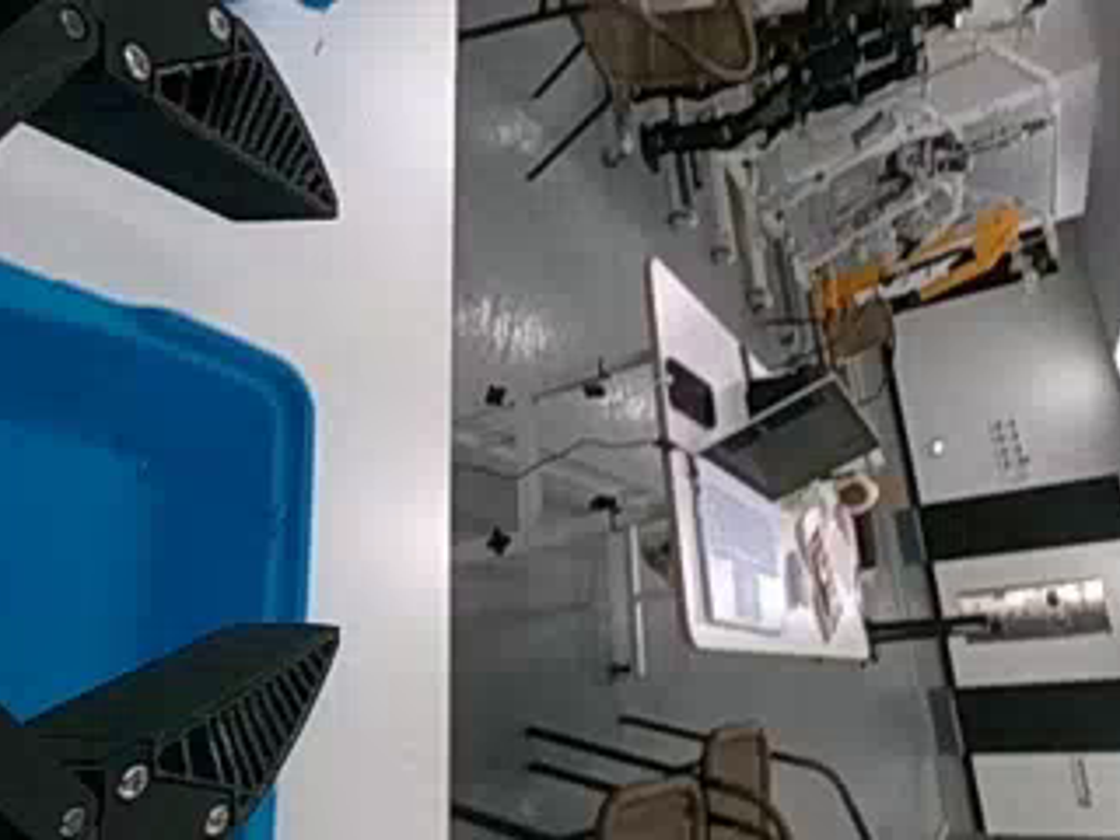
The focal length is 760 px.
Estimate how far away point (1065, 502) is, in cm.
852.4
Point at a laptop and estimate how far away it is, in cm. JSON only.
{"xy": [806, 435], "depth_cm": 120.6}
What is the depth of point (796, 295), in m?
5.53
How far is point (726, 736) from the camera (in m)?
1.72
